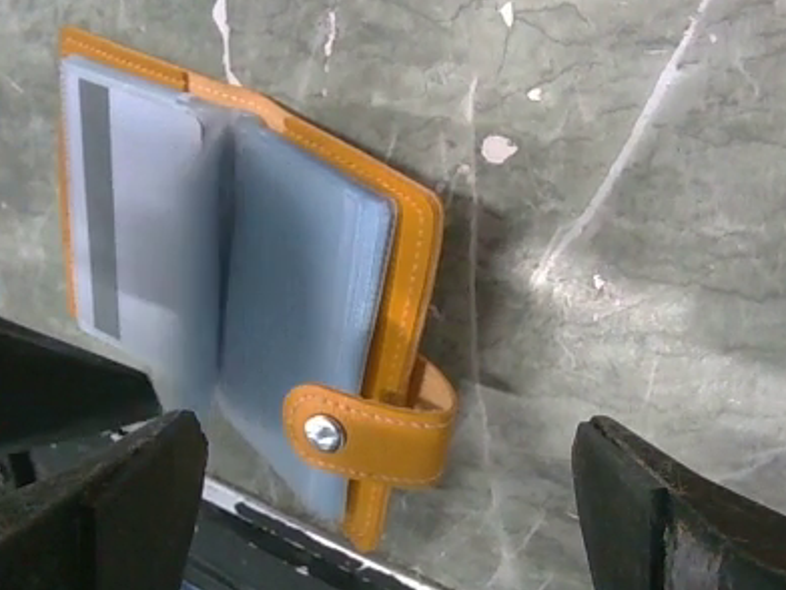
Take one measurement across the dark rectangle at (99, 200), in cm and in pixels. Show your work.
True span ≈ 8.3 cm
Edges: (93, 82), (106, 333)
Span in pixels = √((106 - 93)² + (333 - 82)²) = 251 px
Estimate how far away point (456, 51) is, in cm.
17.7
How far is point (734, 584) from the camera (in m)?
0.07
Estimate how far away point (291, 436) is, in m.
0.18
